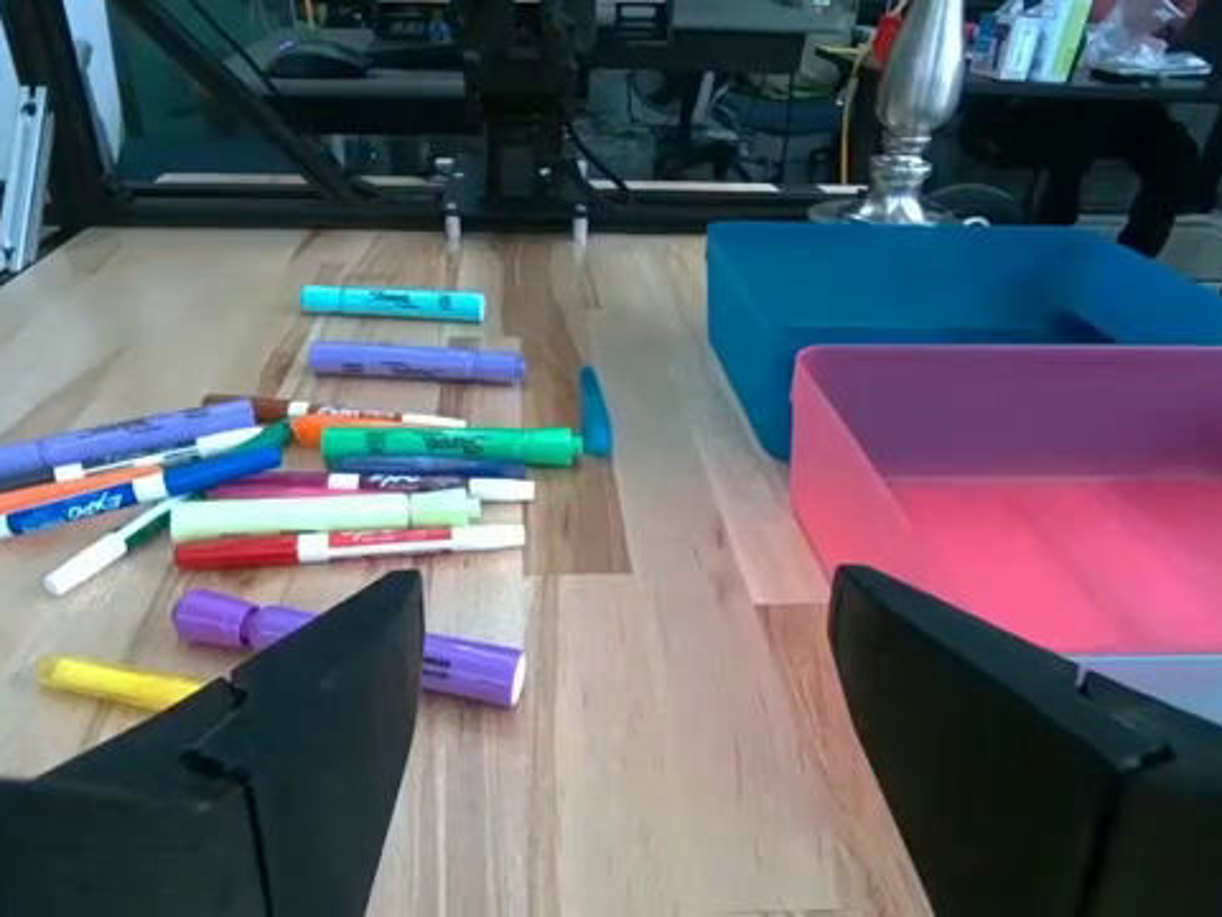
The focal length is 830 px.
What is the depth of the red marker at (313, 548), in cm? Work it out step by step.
Physical size ≈ 13.6 cm
Edges: (174, 555), (522, 538)
Apparent size = √((522 - 174)² + (555 - 538)²) = 348 px
Distance = focal length × physical size / apparent size = 830 × 13.6 / 348 = 32.4 cm
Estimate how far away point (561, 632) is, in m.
0.300
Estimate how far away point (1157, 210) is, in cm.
288.4
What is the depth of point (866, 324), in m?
0.547
